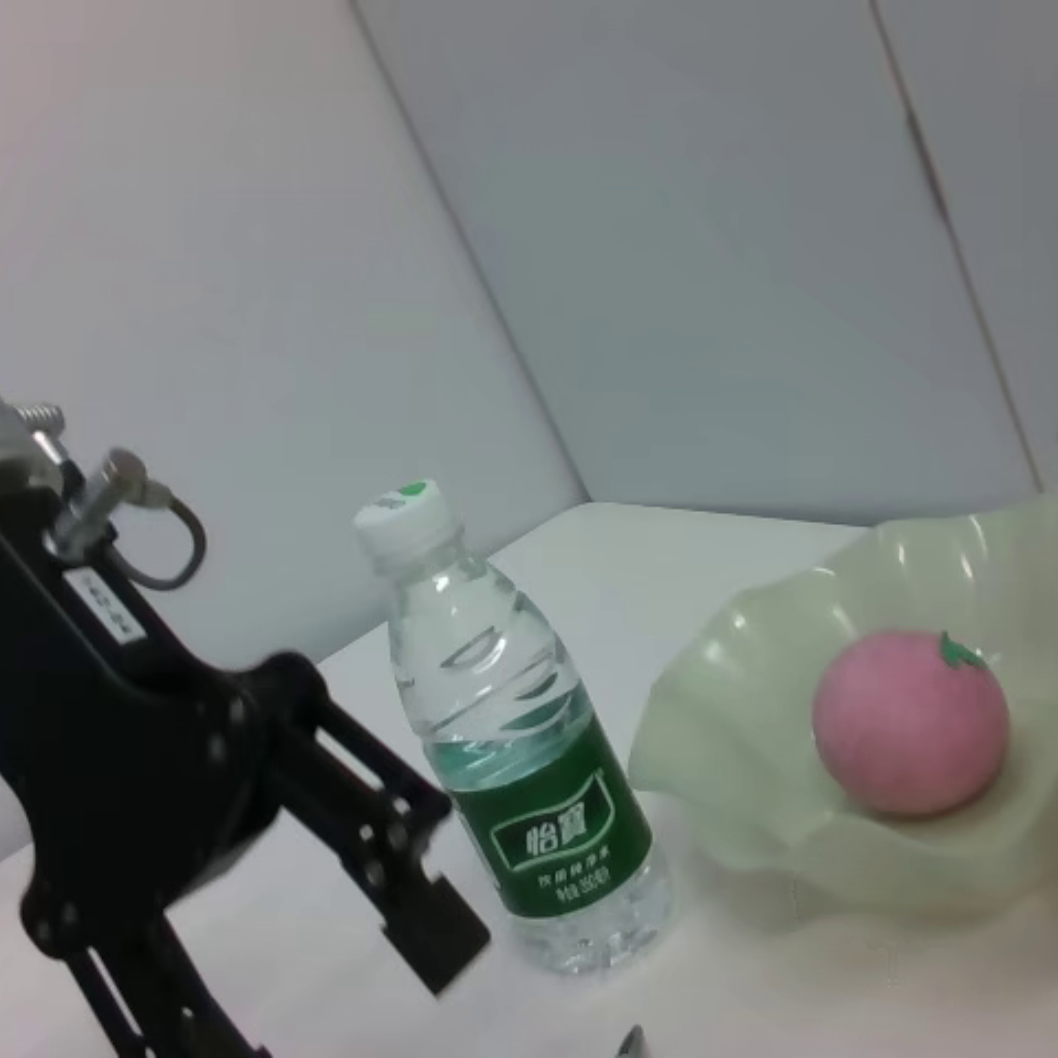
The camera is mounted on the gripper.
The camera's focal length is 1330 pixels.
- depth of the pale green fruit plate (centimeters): 53.0
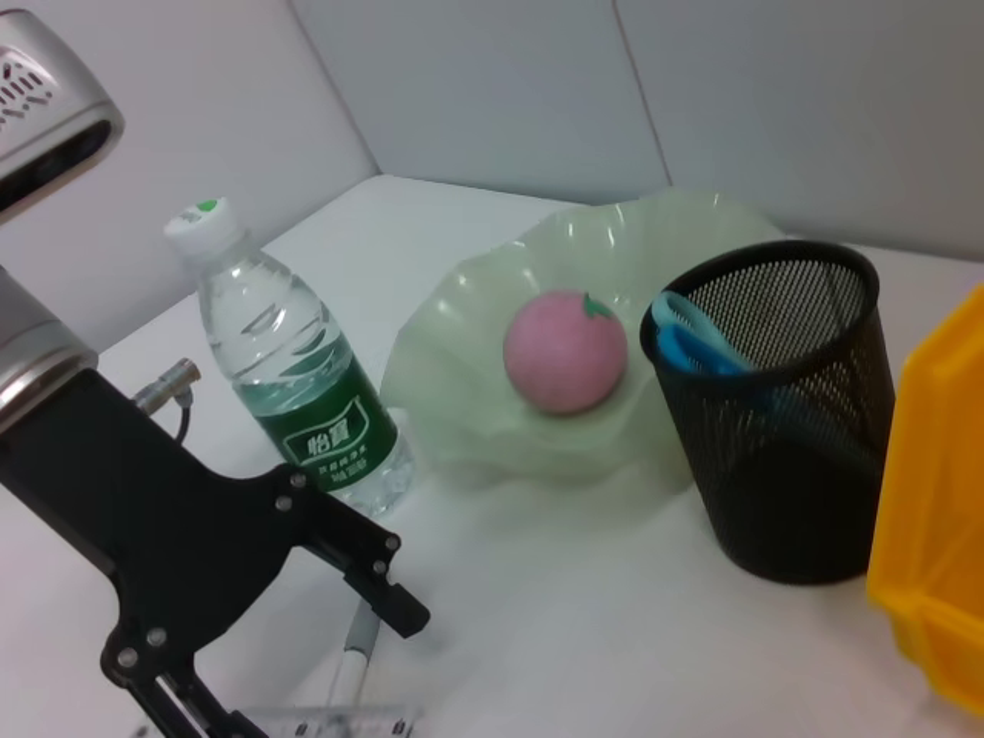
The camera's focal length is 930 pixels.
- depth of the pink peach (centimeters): 46.1
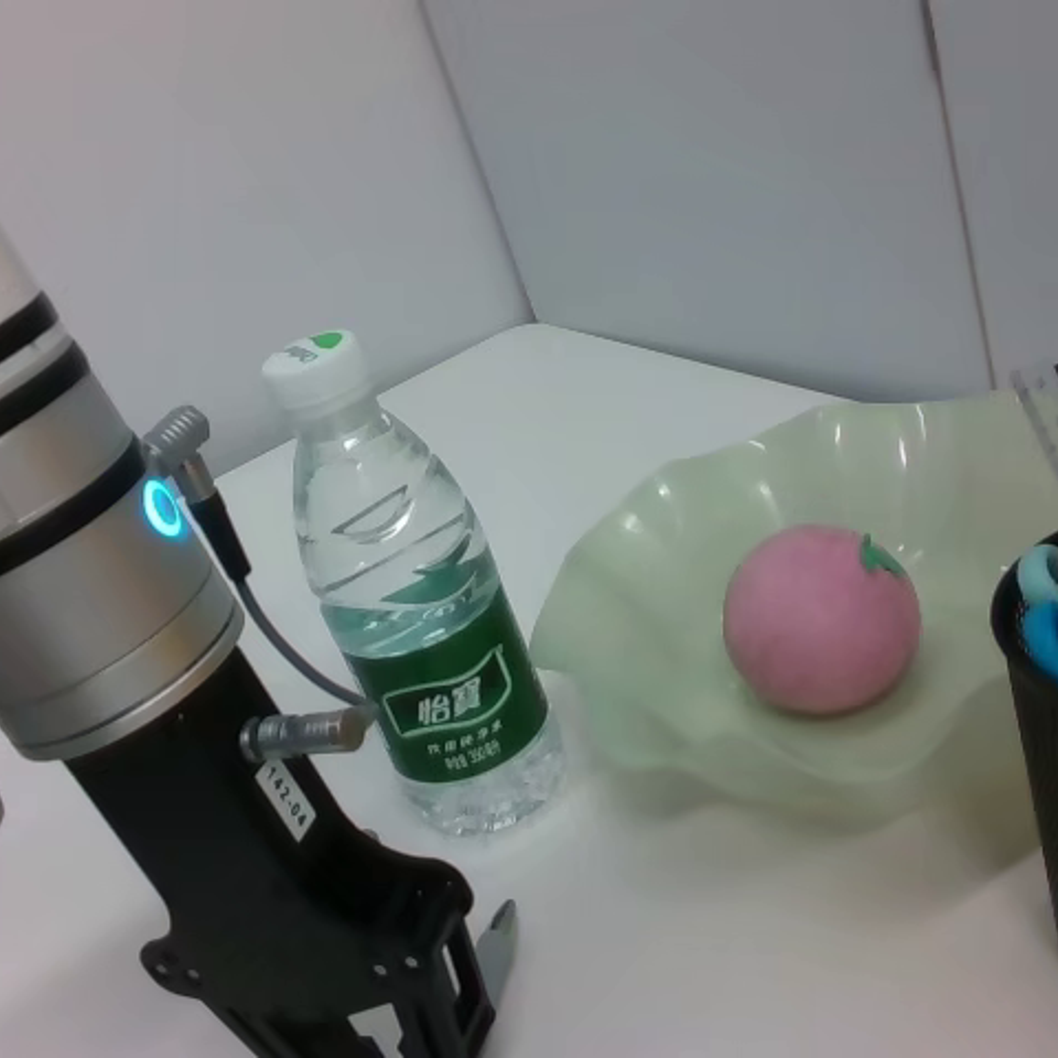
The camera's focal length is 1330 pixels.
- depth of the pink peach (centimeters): 42.8
